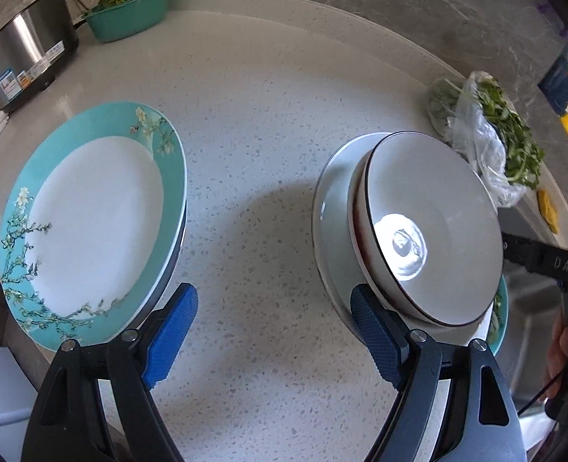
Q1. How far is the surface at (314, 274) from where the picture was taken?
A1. 16.4 centimetres

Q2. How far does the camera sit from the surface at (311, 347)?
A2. 14.5 centimetres

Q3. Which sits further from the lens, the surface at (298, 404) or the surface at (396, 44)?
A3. the surface at (396, 44)

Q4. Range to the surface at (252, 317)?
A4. 14.4 centimetres

